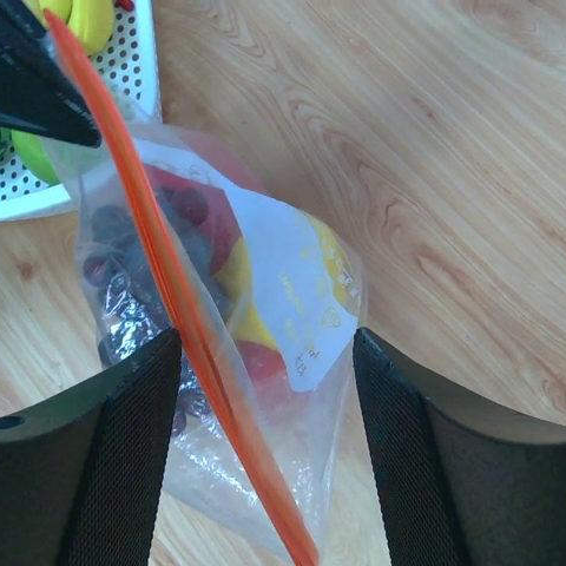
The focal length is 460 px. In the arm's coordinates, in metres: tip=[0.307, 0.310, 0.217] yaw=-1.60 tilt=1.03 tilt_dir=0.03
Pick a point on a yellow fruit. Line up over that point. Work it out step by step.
Yellow fruit: at (89, 28)
Going straight down, the gripper lands at: (297, 351)
Error right in the image ≈ -0.155 m
Error up in the image ≈ 0.243 m
Image right, in the arm's axes = (cos(yaw), sin(yaw)) = (cos(-1.60), sin(-1.60)) = (-0.029, -1.000)
Image up, in the arm's axes = (-sin(yaw), cos(yaw)) = (1.000, -0.029)
Move = error right × image right + error up × image up = -0.155 × (-0.029, -1.000) + 0.243 × (1.000, -0.029) = (0.247, 0.148) m
Goal = tip + move = (0.307, 0.310) + (0.247, 0.148) = (0.554, 0.458) m
Distance to move = √(0.247² + 0.148²) = 0.288 m
Lined up already (within 0.02 m)? 0.288 ≥ 0.02, so no
